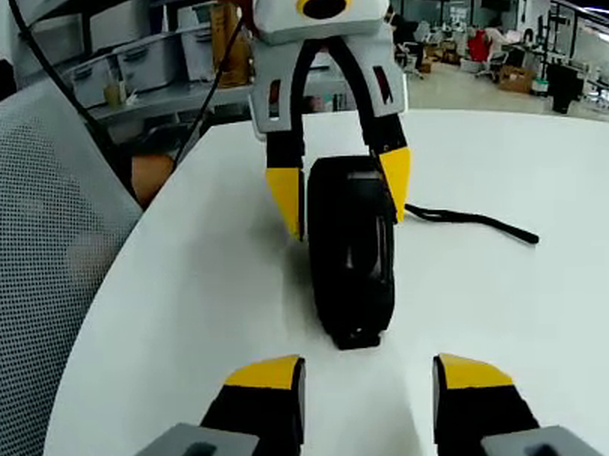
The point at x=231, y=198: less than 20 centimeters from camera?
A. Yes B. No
B

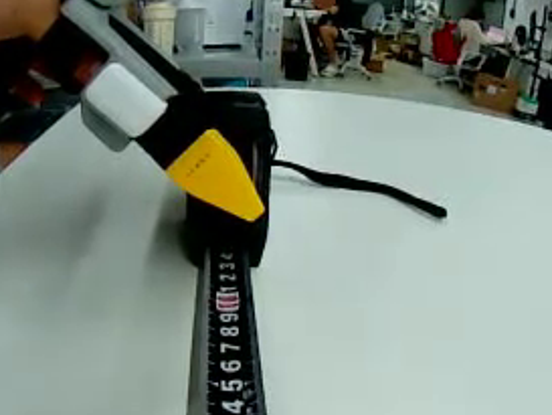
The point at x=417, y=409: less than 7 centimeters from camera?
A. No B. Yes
A

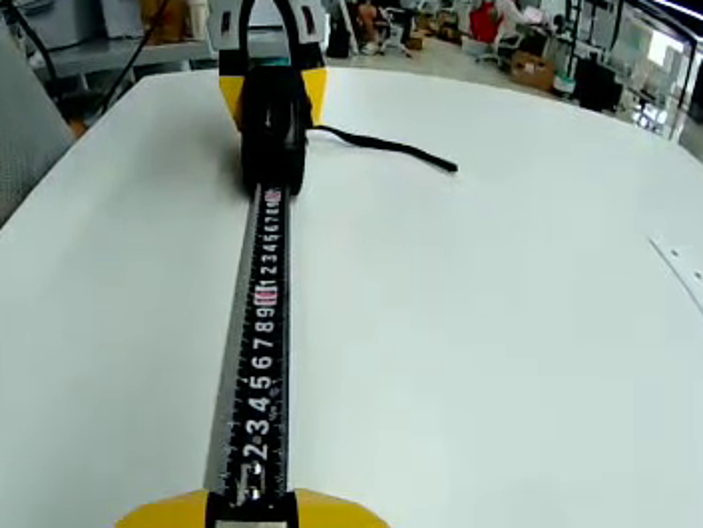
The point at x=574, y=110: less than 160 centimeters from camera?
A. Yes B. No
A

